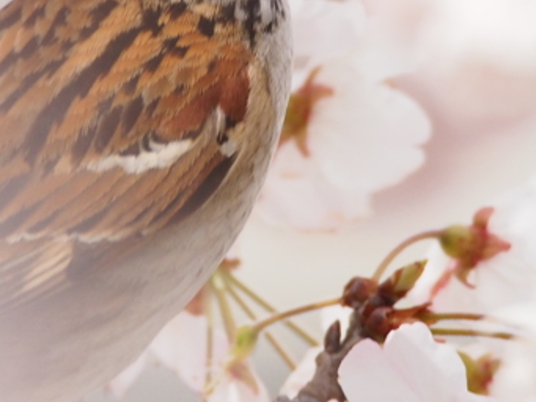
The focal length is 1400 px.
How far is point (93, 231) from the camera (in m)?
0.143
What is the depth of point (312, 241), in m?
0.166
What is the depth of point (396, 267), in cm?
16.0
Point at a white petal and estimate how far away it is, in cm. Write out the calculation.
Location: (404, 376)
Edge pixels: (341, 374), (466, 379)
Size in the image = sqrt((466 - 341)^2 + (379 - 374)^2) = 125 px
True size: about 1.3 cm
Depth = focal length * true size / size in the image = 1400 * 1.3 / 125 = 14.6 cm
